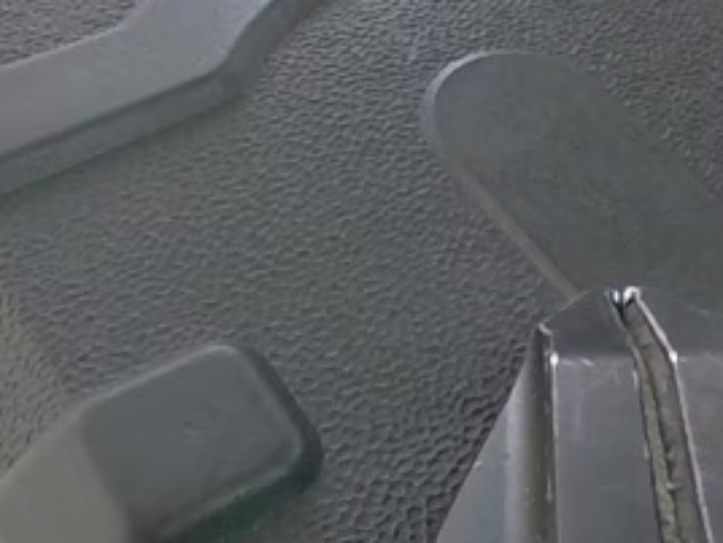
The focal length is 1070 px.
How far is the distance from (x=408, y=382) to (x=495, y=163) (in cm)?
3.4

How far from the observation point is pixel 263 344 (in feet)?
0.377

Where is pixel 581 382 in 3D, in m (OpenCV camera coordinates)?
(0.015, 0.008, 0.072)

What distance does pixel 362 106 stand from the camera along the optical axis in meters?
0.135

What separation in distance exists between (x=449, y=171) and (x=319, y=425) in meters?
0.037

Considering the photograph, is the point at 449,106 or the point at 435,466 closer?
the point at 435,466

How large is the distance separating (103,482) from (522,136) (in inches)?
2.53

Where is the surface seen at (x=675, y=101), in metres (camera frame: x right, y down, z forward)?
(0.042, -0.023, 0.138)

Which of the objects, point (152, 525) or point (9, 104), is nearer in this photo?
point (152, 525)

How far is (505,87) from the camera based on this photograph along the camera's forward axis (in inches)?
5.42

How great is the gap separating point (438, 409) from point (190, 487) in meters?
0.025

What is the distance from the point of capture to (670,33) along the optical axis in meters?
0.146

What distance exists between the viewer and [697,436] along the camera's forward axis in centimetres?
6.6

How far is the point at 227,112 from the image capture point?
134mm

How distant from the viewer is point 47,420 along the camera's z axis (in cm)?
11.4

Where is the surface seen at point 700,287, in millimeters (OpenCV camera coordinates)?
(39, 2, 119)

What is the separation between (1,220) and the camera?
127 mm

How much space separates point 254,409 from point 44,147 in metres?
0.045

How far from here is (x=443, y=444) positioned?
10.6 centimetres

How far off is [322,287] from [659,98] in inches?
2.14

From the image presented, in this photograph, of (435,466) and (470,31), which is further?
(470,31)
